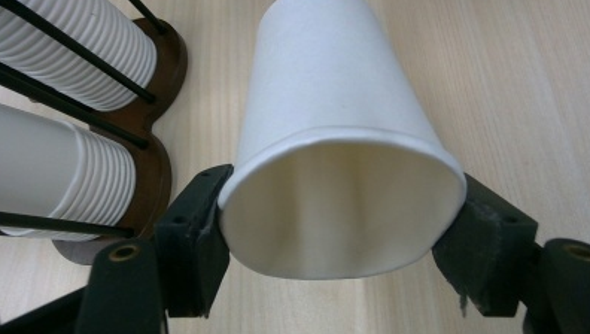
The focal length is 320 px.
What distance is the cup @ (x=337, y=133) from the camera at?
5.9 cm
What distance is the spot at pixel (x=136, y=99) from the camera at?
25.5 cm
What distance is the spot at pixel (x=417, y=216) from the camera at?
7.7 cm
What distance is the spot at pixel (x=434, y=301) from the camera at?
16.6 cm
